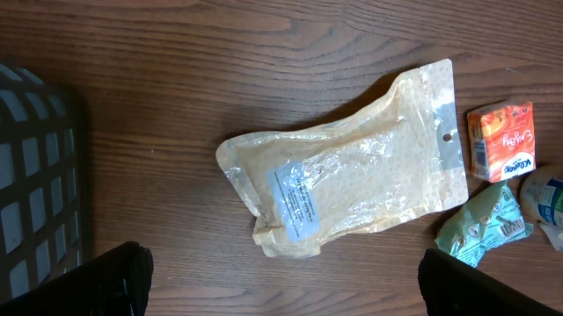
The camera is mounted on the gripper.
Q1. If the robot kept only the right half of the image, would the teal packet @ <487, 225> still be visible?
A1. Yes

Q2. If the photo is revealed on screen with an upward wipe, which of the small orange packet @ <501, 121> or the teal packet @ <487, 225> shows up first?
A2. The teal packet

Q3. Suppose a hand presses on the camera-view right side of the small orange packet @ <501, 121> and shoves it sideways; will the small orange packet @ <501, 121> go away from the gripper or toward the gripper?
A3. Toward the gripper

